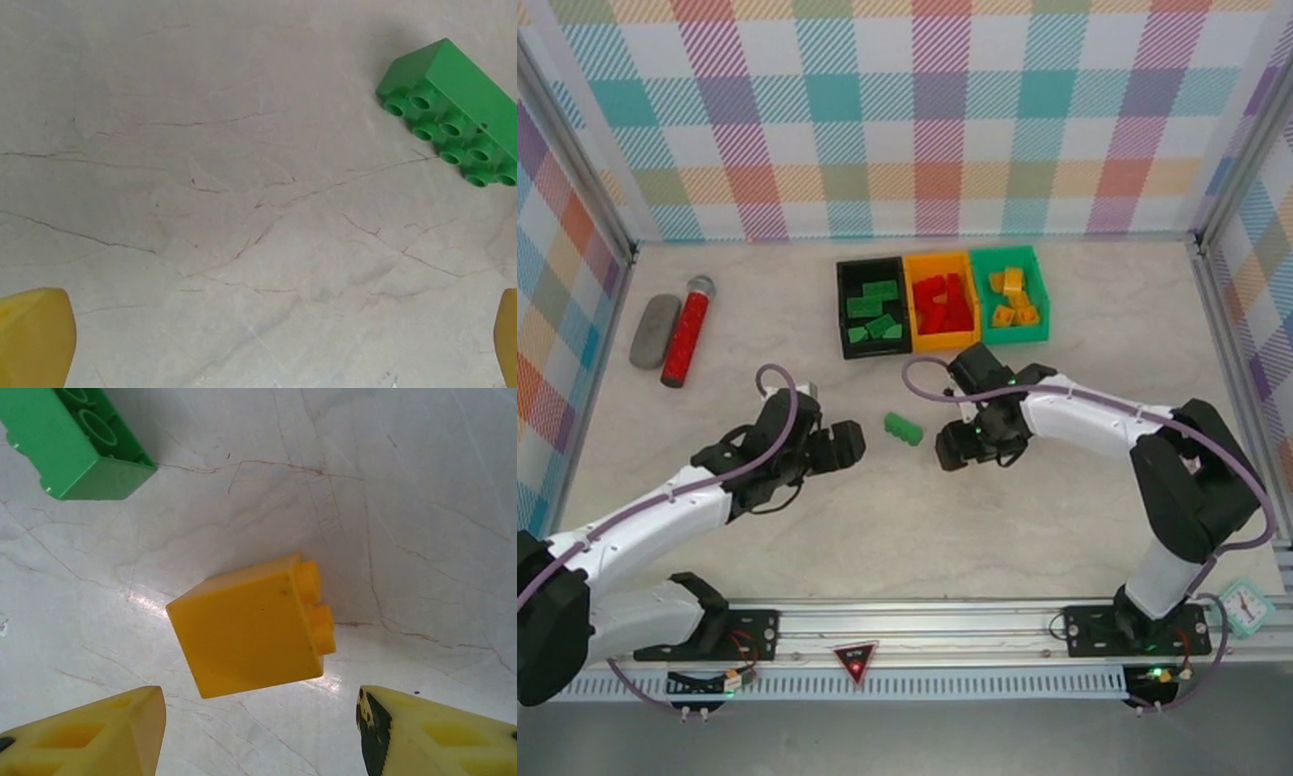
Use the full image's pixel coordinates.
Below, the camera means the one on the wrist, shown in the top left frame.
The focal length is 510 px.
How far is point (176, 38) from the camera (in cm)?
17.7
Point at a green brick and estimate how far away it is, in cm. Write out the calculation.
Pixel: (464, 132)
Opposite edges: (437, 152), (496, 85)
Span in the image = sqrt((496 - 437)^2 + (152 - 85)^2) = 89 px
Actual span ≈ 3.6 cm
Distance from the camera = focal length * actual span / span in the image = 510 * 3.6 / 89 = 20.6 cm
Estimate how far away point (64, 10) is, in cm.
16.3
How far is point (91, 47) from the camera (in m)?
0.165
